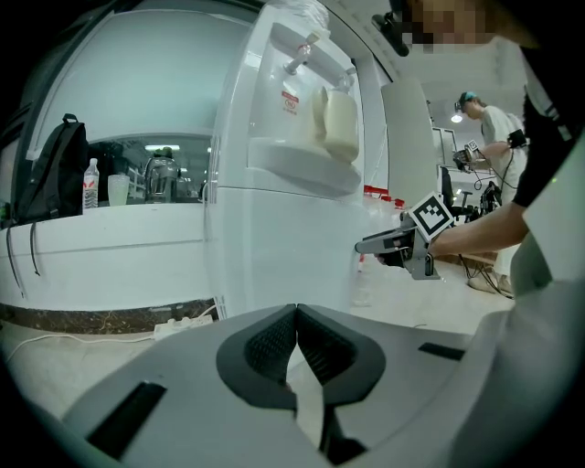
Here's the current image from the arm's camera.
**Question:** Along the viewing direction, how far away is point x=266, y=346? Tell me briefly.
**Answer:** Point x=266, y=346 is at a depth of 6.8 cm.

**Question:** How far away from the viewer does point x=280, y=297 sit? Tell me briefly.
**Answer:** From the viewpoint of this photo, point x=280, y=297 is 17.8 cm away.

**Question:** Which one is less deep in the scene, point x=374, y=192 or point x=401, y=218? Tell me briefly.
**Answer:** Of point x=374, y=192 and point x=401, y=218, the one in front from the camera's view is point x=401, y=218.

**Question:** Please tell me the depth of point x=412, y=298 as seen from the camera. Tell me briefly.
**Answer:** Relative to the camera, point x=412, y=298 sits at a depth of 51.9 cm.

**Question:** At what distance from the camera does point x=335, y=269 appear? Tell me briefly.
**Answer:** Point x=335, y=269 is at a depth of 24.5 cm.

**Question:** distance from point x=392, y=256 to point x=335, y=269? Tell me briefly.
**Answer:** The straight-line distance between point x=392, y=256 and point x=335, y=269 is 14.4 cm.

